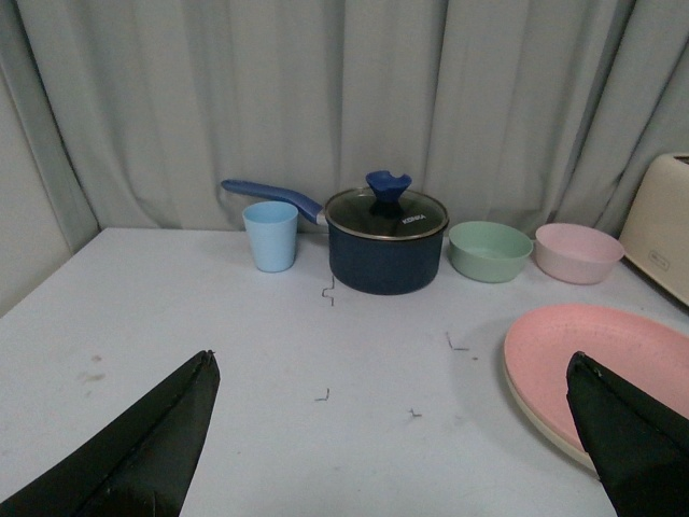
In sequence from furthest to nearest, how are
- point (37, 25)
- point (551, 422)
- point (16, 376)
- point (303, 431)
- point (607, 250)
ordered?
point (607, 250) > point (37, 25) > point (16, 376) > point (303, 431) > point (551, 422)

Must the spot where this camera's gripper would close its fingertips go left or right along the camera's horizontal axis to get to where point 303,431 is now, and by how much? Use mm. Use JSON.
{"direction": "left", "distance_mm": 46}

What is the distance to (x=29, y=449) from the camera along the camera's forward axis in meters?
0.37

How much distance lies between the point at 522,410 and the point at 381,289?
0.23 metres

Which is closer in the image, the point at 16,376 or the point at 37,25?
the point at 16,376

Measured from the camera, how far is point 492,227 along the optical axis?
0.67 metres

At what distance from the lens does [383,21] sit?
0.52 m

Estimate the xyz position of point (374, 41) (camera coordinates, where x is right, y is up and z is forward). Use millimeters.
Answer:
(37, 279, 535)

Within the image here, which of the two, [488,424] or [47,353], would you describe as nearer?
[488,424]

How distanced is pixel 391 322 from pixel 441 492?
0.715 ft

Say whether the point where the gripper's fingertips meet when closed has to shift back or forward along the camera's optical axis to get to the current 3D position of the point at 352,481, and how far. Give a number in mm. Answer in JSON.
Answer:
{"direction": "forward", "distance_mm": 249}

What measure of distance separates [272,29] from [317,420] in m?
0.46

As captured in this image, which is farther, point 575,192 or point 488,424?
point 575,192

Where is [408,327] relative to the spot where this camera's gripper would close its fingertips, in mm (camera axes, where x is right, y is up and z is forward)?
(69, -55, 420)

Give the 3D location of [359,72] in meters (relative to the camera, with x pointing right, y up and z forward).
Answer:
(0.019, 0.249, 0.556)

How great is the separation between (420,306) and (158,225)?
45.7cm

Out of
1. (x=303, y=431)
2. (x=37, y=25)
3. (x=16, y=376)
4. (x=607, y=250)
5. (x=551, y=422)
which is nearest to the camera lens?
(x=551, y=422)

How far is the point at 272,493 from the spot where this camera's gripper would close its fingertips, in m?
0.30

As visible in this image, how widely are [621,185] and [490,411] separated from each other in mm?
445

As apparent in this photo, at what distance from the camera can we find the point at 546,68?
1.830 ft

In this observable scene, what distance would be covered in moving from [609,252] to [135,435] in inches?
27.54

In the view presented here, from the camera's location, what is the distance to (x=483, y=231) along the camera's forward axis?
0.67 meters

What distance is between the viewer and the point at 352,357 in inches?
18.72

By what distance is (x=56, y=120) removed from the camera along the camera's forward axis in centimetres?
60.3

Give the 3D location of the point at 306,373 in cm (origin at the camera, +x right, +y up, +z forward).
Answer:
(-4.0, -11.5, 45.4)

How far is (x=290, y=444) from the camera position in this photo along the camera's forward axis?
0.38 m

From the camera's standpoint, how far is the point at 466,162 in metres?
0.62
